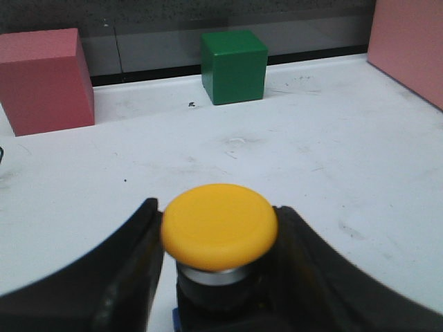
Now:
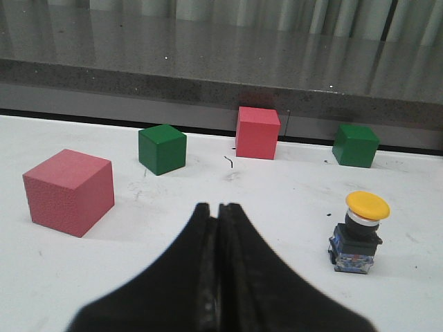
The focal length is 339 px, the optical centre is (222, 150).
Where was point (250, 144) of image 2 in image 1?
[33, 106]
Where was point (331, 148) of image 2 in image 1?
[200, 78]
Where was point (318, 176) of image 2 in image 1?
[176, 138]
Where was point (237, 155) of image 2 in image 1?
[16, 133]
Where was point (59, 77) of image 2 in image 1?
out of view
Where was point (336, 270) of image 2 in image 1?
out of view
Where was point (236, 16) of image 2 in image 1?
out of view
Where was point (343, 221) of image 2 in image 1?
hidden
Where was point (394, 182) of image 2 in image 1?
[303, 116]
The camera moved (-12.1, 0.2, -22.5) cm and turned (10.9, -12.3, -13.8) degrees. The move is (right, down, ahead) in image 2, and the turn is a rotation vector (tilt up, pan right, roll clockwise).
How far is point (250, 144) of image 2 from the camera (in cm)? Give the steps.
In image 1: (33, 106)
Lens distortion: small
Without the rotation = (33, 106) rotated by (-10.9, 12.3, 13.8) degrees = (128, 140)
Parallax in x = 128 - 250 = -122 px
Pixels from centre = 128 - 222 = -94 px
Depth = (focal length * move right - pixels from centre * move ahead) / parallax = (339 * (-12.1) - (-94) * (-22.5)) / (-122) = (-4101.9 - 2115) / (-122) = -6216.9 / (-122) = 51.0 cm
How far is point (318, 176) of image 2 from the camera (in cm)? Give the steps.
In image 1: (176, 138)
Lens distortion: small
Without the rotation = (176, 138) rotated by (-10.9, 12.3, 13.8) degrees = (245, 200)
Parallax in x = 245 - 318 = -73 px
Pixels from centre = 245 - 222 = 23 px
Depth = (focal length * move right - pixels from centre * move ahead) / parallax = (339 * (-12.1) - 23 * (-22.5)) / (-73) = (-4101.9 - (-517.5)) / (-73) = -3584.4 / (-73) = 49.1 cm
